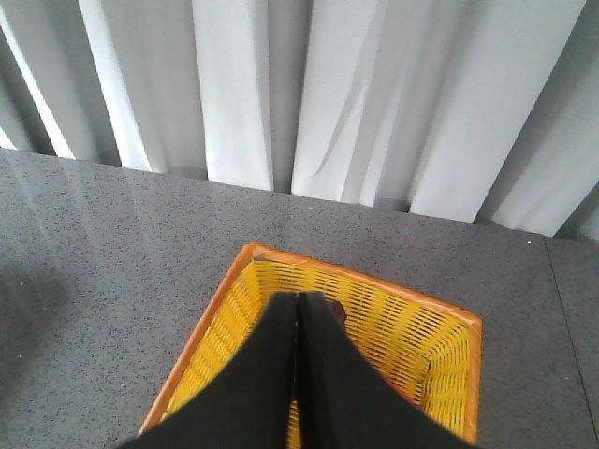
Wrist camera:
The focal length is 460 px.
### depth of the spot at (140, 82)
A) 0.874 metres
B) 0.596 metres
B)

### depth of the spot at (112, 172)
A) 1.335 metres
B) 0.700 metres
B)

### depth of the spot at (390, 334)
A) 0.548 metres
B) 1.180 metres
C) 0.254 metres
A)

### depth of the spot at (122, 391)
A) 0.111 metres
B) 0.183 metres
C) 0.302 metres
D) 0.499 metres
D)

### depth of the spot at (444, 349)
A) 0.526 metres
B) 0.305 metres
A)

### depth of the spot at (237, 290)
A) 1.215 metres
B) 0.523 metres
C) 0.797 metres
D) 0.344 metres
B)

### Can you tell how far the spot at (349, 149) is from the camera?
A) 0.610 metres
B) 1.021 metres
A)

